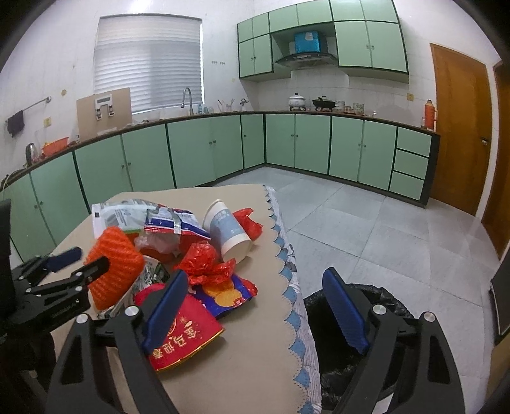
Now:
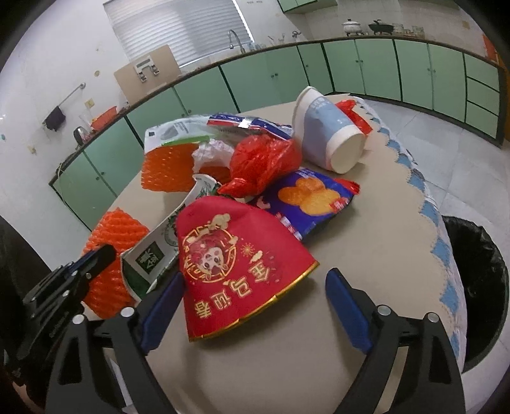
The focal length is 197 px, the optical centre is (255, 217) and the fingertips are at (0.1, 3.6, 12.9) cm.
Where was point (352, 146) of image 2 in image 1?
[240, 248]
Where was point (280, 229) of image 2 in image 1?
[201, 309]
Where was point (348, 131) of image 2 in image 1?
[237, 239]
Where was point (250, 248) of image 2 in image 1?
[184, 318]
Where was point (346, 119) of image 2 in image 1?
[239, 228]
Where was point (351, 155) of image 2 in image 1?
[240, 253]
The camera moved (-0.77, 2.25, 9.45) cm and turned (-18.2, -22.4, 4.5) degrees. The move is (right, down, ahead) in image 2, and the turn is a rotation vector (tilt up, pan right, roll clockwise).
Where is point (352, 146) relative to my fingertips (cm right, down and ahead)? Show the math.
Same point in image 1: (240, 248)
Lens distortion: too large to triangulate
Estimated depth ≈ 15.7 cm
Right of the camera ≈ 9.0 cm
Down from the camera ≈ -6.6 cm
From the fingertips = (right, down, depth) - fingertips = (9.0, -6.6, 15.7) - (0.1, 3.6, 12.9) = (8.9, -10.2, 2.8) cm
Is that point where the fingertips would close? no
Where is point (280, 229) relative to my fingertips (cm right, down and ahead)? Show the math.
Same point in image 1: (201, 309)
Lens distortion: too large to triangulate
Estimated depth ≈ 11.4 cm
Right of the camera = (x - centre x) * depth / focal length = (280 - 255) * 11.4 / 197 = 1.4 cm
Down from the camera = (y - centre y) * depth / focal length = (229 - 217) * 11.4 / 197 = 0.7 cm
From the fingertips = (right, down, depth) - fingertips = (1.4, 0.7, 11.4) - (0.1, 3.6, 12.9) = (1.3, -2.9, -1.5) cm
Is that point where the fingertips would close? no
